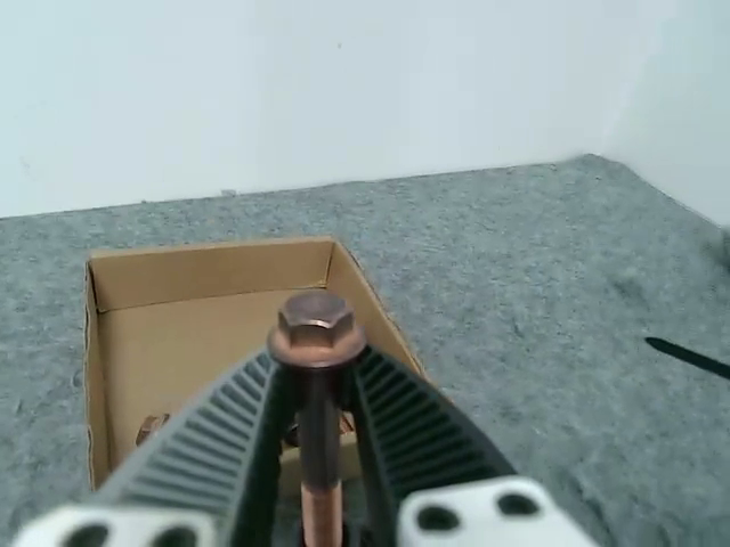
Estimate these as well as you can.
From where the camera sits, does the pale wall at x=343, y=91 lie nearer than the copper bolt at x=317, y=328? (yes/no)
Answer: no
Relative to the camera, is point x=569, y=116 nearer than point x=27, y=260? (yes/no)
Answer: no
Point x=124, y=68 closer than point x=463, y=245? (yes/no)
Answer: yes
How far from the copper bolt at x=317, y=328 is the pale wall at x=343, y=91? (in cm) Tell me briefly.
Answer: I get 39.7 centimeters.
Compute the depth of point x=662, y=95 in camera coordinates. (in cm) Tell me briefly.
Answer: It's about 63.3 centimeters away.
